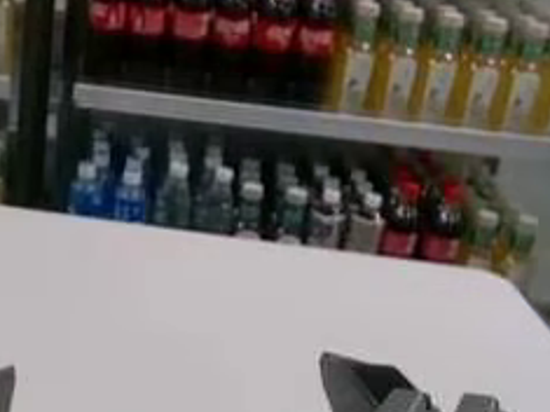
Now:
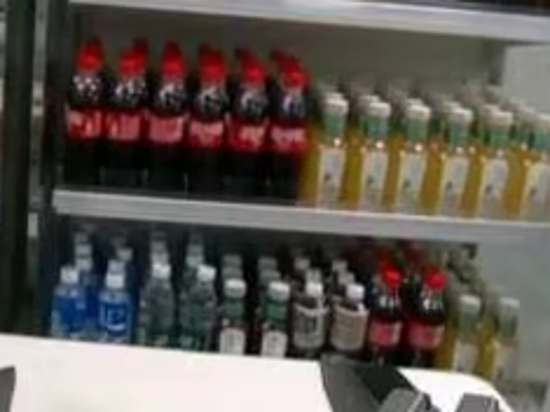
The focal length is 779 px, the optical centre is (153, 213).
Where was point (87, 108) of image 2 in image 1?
[111, 0]
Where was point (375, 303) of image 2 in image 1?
[392, 213]
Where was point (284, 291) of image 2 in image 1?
[301, 196]
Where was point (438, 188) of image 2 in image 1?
[466, 99]
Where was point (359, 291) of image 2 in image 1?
[376, 200]
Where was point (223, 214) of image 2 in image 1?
[245, 115]
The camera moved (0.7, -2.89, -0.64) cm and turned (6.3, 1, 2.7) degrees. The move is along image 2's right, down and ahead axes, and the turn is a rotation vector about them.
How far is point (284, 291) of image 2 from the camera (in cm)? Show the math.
Same point in image 1: (301, 196)
Lens distortion: small
With the camera's turn undone = (301, 196) rotated by (-6.3, -1, -2.7) degrees = (288, 275)
Parallax in y = 275 - 291 = -16 px
Pixels from centre = 275 - 213 = 62 px
Depth = (focal length · move down - pixels from centre · move ahead) / parallax = (779 · (-2.89) - 62 · (-0.64)) / (-16) = (-2251.31 - (-39.68)) / (-16) = -2211.63 / (-16) = 138.2 cm
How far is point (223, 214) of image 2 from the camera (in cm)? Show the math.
Same point in image 1: (245, 115)
Lens distortion: small
With the camera's turn undone = (245, 115) rotated by (-6.3, -1, -2.7) degrees = (228, 197)
Parallax in y = 197 - 214 = -17 px
Pixels from centre = 197 - 213 = -16 px
Depth = (focal length · move down - pixels from centre · move ahead) / parallax = (779 · (-2.89) - (-16) · (-0.64)) / (-17) = (-2251.31 - 10.24) / (-17) = -2261.55 / (-17) = 133.0 cm
